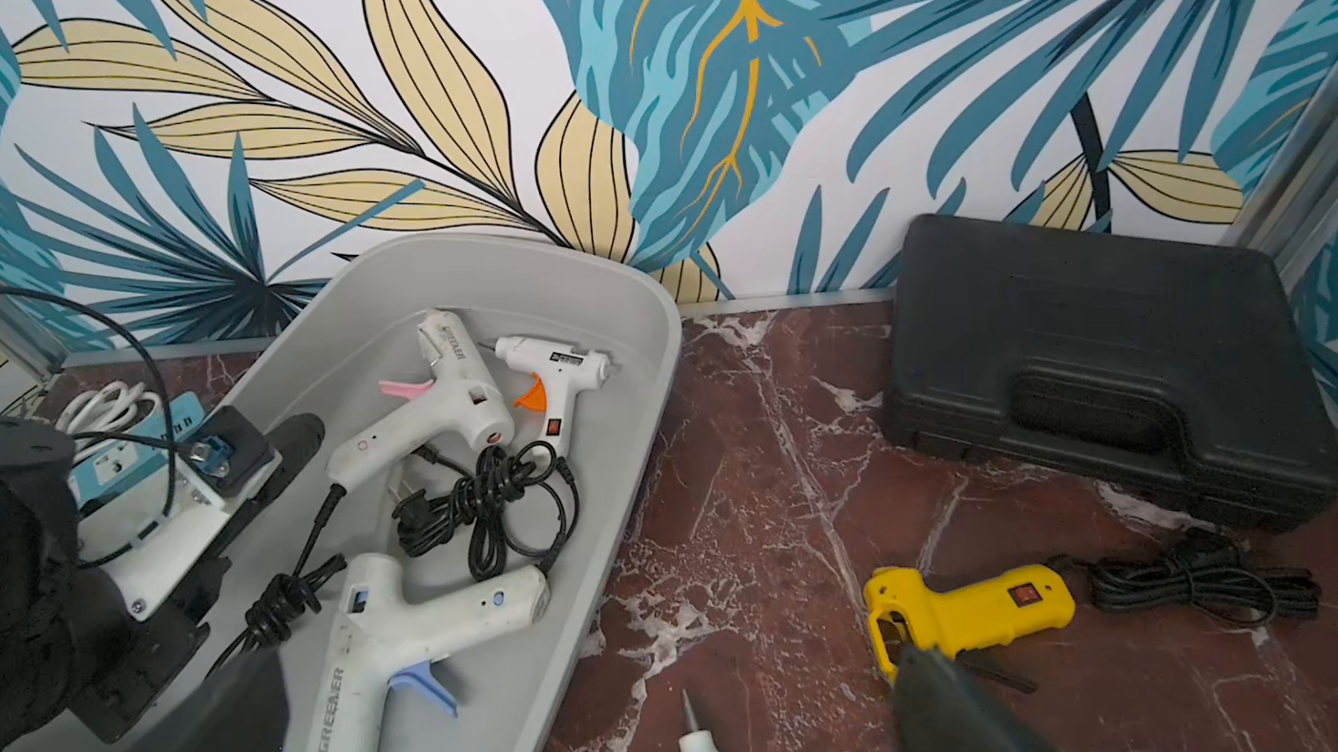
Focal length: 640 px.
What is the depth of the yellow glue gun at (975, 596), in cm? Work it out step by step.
Actual size: about 11.7 cm
Edge pixels: (866, 631), (1055, 571)
Size in the image = sqrt((1055 - 866)^2 + (631 - 571)^2) = 198 px
Depth = focal length * actual size / size in the image = 640 * 11.7 / 198 = 37.8 cm
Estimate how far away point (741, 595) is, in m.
0.431
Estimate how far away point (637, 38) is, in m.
0.467
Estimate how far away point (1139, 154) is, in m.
0.498
